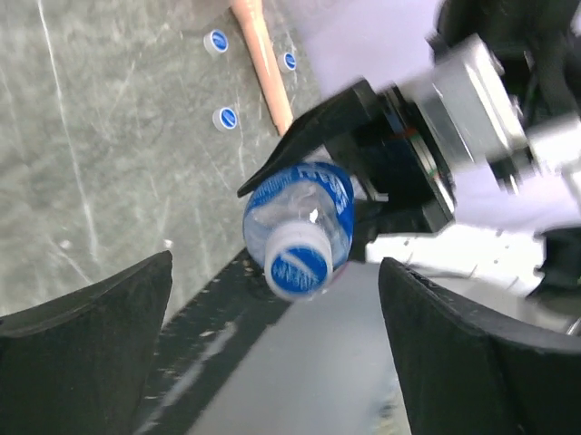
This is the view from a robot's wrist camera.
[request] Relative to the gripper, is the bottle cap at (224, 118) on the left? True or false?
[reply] True
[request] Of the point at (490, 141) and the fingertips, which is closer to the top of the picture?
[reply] The point at (490, 141)
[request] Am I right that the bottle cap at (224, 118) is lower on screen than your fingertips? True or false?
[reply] False
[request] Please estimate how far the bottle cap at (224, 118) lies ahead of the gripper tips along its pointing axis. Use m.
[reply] 0.324
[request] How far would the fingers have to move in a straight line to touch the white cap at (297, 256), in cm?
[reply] 1.0
